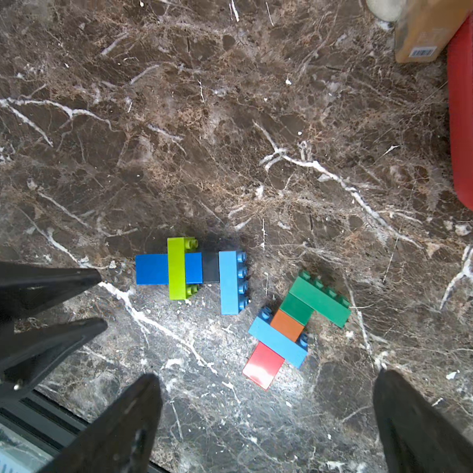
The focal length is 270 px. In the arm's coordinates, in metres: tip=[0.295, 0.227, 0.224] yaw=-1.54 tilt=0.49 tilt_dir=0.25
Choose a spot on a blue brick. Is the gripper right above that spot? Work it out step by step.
Blue brick: pixel (150, 263)
Going straight down, the gripper lands at: (291, 290)
Offset right in the image ≈ -0.157 m
Offset up in the image ≈ 0.023 m
Image right, in the arm's axes = (cos(yaw), sin(yaw)) = (cos(-1.54), sin(-1.54)) = (0.031, -1.000)
Image up, in the arm's axes = (-sin(yaw), cos(yaw)) = (1.000, 0.031)
Move = offset right × image right + offset up × image up = -0.157 × (0.031, -1.000) + 0.023 × (1.000, 0.031) = (0.018, 0.158) m
Target = tip + move = (0.295, 0.227) + (0.018, 0.158) = (0.313, 0.385) m
Length of the move = √(0.018² + 0.158²) = 0.159 m
Lined up (within 0.02 m)? 0.159 ≥ 0.02, so no
